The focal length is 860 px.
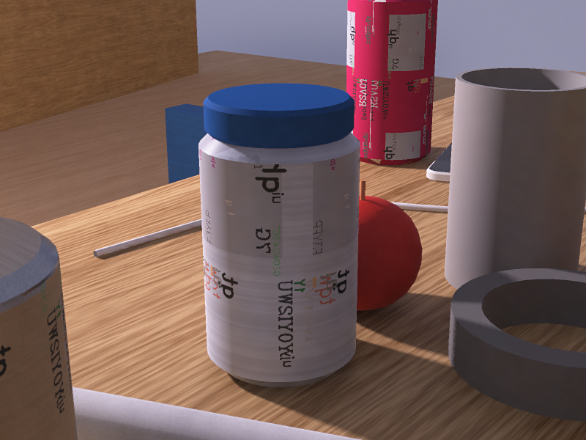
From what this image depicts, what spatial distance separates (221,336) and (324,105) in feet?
0.356

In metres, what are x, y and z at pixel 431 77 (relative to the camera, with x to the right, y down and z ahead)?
(0.112, -0.115, 0.698)

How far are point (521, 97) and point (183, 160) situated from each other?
251.4 cm

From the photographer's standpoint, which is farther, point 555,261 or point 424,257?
point 424,257

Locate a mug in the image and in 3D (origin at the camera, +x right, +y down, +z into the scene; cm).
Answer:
[516, 171], at (11.1, -2.4, 43.0)

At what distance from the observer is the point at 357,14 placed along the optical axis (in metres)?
0.679

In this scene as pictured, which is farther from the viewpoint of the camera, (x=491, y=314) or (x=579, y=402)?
(x=491, y=314)

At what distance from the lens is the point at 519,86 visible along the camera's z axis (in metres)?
0.483

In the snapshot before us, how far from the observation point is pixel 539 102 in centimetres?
41.7

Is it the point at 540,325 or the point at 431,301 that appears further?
the point at 431,301

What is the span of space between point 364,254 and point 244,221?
0.293ft

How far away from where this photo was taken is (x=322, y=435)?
29.3 centimetres

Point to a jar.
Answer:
(280, 231)

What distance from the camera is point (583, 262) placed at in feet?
1.664

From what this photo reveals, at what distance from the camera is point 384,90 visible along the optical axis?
684mm

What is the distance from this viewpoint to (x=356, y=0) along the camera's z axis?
2.220 ft

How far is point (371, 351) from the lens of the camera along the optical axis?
0.404 meters

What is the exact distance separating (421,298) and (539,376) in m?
0.120

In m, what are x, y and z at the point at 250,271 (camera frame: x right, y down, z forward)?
(-0.017, 0.021, 0.351)
